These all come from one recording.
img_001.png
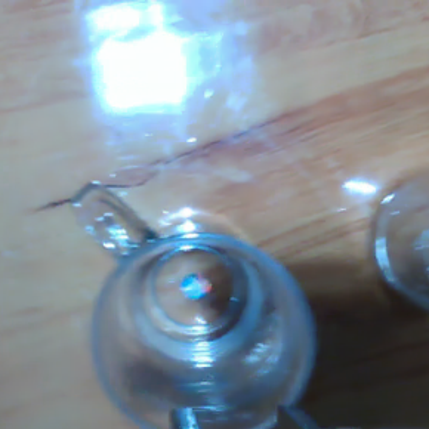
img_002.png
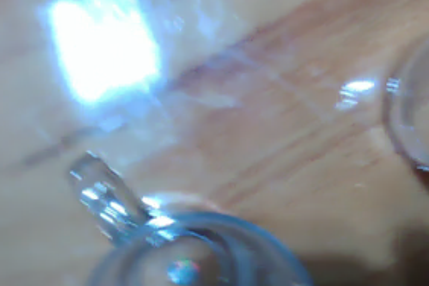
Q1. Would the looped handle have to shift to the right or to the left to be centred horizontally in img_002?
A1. right

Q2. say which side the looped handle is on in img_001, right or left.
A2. left

